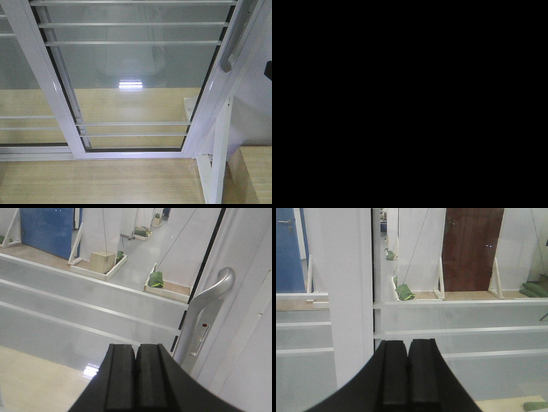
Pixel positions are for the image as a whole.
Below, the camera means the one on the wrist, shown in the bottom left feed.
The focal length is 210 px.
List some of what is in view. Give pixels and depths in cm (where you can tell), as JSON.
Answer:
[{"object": "blue panel", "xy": [47, 229]}, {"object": "handle", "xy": [195, 308], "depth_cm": 36.7}]

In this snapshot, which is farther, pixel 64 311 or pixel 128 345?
pixel 64 311

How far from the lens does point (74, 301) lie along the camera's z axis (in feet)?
1.566

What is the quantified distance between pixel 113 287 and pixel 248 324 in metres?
0.294

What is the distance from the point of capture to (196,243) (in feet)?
1.408

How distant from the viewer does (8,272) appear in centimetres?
48.6

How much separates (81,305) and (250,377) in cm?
39.7

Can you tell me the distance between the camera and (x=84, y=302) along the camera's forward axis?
47.2 centimetres

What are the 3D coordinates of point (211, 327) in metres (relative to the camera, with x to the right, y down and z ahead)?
(0.156, 0.051, 0.435)

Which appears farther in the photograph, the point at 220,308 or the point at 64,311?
the point at 64,311

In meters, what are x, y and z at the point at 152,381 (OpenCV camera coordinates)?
(0.007, 0.032, 0.087)

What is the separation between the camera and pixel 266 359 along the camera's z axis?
39.9cm

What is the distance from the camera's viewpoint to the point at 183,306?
46.7 cm

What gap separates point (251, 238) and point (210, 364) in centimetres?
27.2

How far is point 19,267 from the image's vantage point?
1.565 ft

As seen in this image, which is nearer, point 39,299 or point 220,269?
point 220,269

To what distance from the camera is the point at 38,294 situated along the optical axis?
0.493m

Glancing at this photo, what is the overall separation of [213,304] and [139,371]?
0.347 metres
